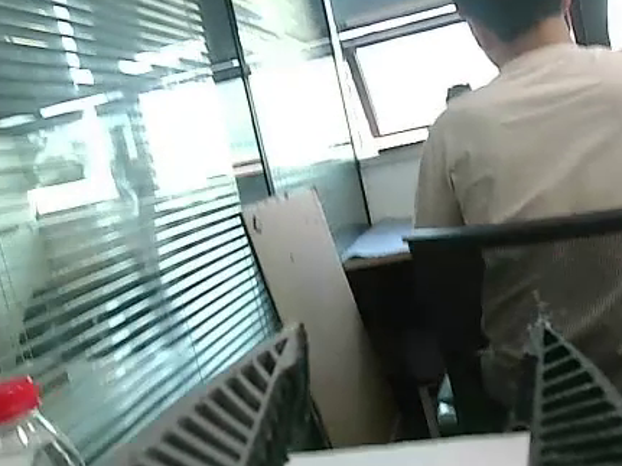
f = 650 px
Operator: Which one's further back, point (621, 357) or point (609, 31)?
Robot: point (609, 31)
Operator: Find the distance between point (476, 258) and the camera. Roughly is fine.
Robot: 88 centimetres
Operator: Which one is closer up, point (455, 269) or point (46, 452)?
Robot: point (46, 452)
